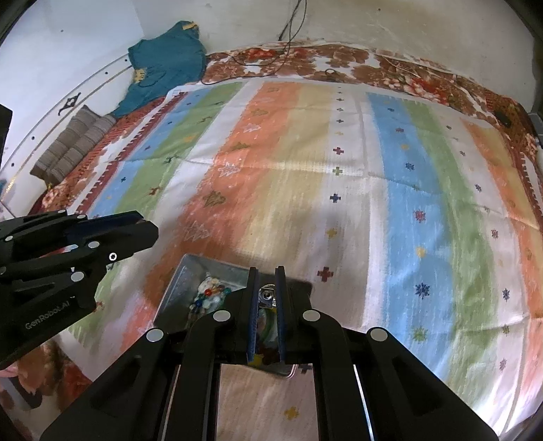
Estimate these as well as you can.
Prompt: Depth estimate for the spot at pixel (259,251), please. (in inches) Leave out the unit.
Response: 11.2

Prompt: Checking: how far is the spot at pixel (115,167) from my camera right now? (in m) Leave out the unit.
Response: 0.454

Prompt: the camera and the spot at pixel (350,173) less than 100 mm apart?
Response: No.

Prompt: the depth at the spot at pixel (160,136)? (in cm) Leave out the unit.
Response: 49.3

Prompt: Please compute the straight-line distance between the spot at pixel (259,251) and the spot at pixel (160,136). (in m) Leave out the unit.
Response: 0.439

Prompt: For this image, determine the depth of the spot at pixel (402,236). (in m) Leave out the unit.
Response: 0.262

